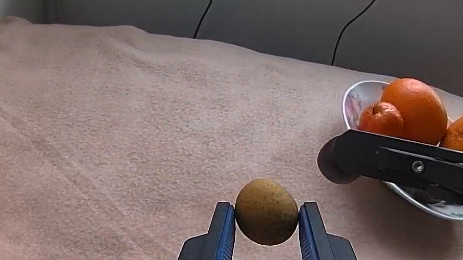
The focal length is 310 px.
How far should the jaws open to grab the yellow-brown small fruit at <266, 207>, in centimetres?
I'd estimate 2.6 cm.

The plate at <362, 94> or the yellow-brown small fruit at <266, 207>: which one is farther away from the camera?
I think the plate.

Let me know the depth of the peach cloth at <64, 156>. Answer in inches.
7.2 in or so.

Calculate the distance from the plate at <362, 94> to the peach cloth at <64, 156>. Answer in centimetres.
That's roughly 27.5 cm.

